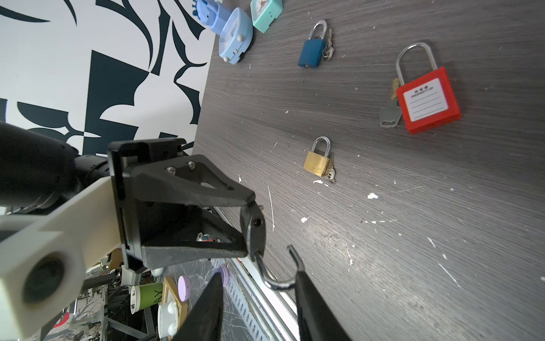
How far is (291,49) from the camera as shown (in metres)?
0.345

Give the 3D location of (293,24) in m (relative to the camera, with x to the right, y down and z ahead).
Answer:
(0.060, -0.253, 0.347)

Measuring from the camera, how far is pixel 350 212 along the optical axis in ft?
0.804

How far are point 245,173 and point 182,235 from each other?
274 mm

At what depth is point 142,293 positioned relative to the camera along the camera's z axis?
2.249 feet

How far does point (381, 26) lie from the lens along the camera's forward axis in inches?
9.21

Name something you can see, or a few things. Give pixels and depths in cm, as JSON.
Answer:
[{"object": "blue padlock", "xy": [309, 54], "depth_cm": 29.8}]

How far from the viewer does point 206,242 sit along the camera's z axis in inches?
5.49

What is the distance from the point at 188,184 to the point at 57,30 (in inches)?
25.25

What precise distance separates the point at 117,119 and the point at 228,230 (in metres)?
0.625

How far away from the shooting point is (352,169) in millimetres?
248

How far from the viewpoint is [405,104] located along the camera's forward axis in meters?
0.193

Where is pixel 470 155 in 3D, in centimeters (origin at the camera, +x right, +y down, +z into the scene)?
(18.6, -1.5, 17.0)

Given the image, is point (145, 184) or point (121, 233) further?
point (121, 233)

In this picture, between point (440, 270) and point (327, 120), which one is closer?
point (440, 270)

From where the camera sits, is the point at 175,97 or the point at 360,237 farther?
the point at 175,97

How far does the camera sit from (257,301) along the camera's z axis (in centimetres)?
35.5

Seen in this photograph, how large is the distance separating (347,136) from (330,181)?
2.38 inches
